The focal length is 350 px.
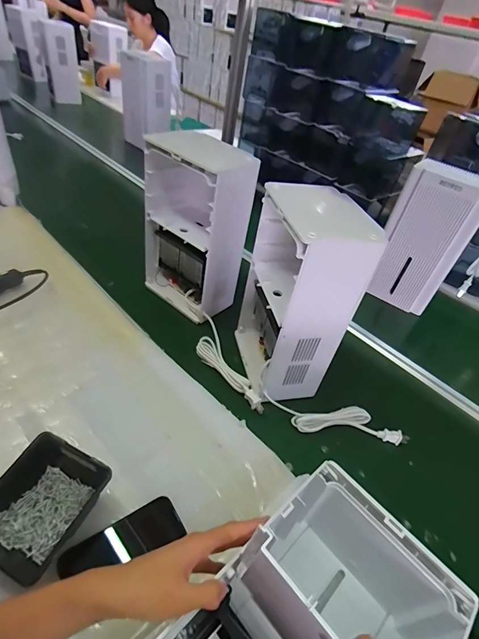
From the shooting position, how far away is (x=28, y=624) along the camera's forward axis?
1.005ft

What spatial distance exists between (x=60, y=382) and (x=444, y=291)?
107.7cm

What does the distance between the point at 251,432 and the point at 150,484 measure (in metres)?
0.183

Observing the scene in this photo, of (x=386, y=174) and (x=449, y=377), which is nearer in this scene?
(x=449, y=377)

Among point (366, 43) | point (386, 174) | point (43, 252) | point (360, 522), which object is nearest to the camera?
point (360, 522)

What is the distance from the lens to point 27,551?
17.19 inches

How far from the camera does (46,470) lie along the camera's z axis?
51.2cm

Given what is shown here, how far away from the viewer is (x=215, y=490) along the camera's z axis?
54.5 cm

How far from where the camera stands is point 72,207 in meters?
1.366

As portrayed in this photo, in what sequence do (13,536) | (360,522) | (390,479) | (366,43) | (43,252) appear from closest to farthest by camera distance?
(13,536)
(360,522)
(390,479)
(43,252)
(366,43)

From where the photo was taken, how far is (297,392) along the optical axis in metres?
0.708

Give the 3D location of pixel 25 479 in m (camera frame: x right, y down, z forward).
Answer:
(-0.290, 0.216, 0.476)

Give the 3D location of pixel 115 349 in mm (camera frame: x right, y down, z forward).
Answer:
(-258, 63, 733)

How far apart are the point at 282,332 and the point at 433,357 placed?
868 millimetres

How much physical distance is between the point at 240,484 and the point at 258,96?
59.71 inches

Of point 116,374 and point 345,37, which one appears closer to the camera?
point 116,374

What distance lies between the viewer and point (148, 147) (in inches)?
27.56

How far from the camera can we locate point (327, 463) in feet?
1.477

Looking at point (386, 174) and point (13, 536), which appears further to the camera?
point (386, 174)

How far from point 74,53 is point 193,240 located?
7.266 ft

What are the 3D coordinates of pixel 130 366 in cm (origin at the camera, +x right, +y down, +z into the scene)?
(-21.6, 9.3, 69.6)

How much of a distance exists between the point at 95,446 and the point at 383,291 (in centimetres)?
89.5

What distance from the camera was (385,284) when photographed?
3.492 ft
